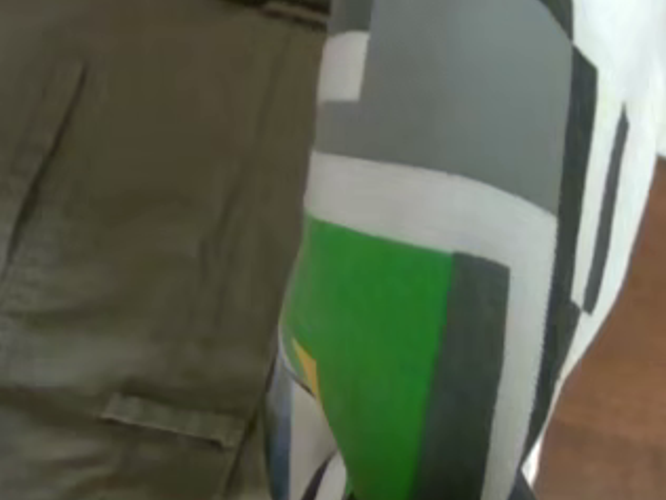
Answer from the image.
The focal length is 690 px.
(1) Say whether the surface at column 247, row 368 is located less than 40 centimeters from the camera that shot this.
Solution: yes
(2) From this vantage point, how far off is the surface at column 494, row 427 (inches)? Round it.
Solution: 3 inches
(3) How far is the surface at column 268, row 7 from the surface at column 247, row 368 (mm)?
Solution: 149 millimeters
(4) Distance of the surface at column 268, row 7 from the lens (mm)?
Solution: 295 millimeters
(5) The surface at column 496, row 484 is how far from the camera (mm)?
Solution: 69 millimeters
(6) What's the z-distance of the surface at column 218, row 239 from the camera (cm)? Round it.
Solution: 28 centimeters
